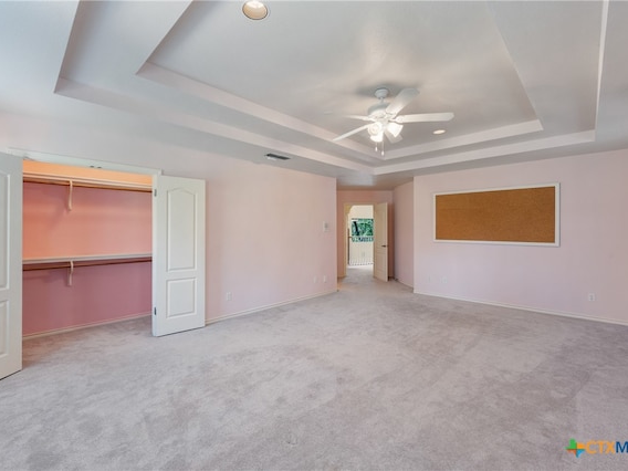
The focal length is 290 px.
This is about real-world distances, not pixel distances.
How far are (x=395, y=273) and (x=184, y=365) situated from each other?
6394 millimetres

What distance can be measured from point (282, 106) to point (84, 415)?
332cm

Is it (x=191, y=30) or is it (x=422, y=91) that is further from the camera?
(x=422, y=91)

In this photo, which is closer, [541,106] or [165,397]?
[165,397]

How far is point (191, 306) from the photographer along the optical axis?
4.03 meters

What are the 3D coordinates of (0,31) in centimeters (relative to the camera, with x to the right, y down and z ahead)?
(-190, -124, 173)

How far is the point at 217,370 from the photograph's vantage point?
2.82m

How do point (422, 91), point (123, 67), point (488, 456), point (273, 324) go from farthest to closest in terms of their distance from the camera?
1. point (273, 324)
2. point (422, 91)
3. point (123, 67)
4. point (488, 456)

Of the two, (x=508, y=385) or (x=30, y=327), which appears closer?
(x=508, y=385)

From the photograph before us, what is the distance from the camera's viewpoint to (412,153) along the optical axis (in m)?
5.00

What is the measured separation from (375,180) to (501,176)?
2446 mm

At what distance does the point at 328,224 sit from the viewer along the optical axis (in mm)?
6398

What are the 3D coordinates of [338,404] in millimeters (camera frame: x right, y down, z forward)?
(191, 1314, 2299)

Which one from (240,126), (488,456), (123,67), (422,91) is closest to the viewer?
(488,456)

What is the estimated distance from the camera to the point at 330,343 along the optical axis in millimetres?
3532

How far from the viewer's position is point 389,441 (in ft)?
6.26

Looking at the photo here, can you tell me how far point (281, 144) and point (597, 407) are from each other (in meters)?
4.15

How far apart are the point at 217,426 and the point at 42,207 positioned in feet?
12.5

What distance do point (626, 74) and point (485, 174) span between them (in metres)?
3.38

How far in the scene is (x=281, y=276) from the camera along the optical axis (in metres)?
5.41

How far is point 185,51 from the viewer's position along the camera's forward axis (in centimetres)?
230

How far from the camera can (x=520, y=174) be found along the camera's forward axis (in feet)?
16.8

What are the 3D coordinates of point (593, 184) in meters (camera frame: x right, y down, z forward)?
(4.15, -0.77, 4.50)
